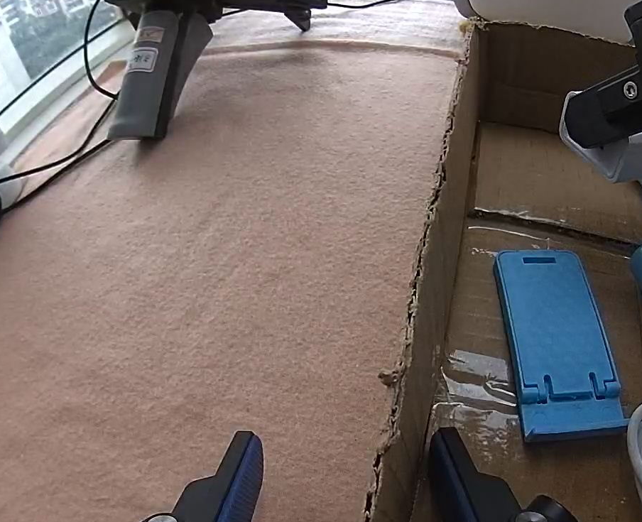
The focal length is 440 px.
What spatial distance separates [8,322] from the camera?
191 mm

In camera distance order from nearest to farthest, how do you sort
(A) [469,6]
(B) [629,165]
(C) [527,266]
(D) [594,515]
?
(D) [594,515] < (B) [629,165] < (C) [527,266] < (A) [469,6]

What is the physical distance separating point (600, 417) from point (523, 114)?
16.8cm

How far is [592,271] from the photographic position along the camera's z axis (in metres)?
0.151

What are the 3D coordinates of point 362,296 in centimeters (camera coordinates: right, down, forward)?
(1.6, 1.3, 16.4)

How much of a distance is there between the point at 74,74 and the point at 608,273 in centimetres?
48.5

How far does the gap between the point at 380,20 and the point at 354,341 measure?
336 millimetres

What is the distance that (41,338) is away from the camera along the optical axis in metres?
0.179

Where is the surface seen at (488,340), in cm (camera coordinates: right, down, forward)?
(5.7, 2.6, 14.1)

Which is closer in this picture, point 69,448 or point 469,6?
point 69,448

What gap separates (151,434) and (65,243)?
0.454ft

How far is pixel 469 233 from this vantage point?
17.3 cm

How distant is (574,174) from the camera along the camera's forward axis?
187 mm

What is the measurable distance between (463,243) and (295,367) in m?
0.083

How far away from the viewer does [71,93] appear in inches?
14.64

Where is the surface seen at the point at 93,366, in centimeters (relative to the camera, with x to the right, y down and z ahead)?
(-9.7, 4.1, 16.3)

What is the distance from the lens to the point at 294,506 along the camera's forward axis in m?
0.118

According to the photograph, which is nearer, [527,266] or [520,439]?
[520,439]

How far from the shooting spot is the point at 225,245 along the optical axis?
0.194 metres

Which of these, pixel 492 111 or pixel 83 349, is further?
pixel 492 111

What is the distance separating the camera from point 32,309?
19.3 centimetres

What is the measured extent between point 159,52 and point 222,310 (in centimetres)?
18.7

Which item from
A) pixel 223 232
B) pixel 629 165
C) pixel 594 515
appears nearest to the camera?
pixel 594 515
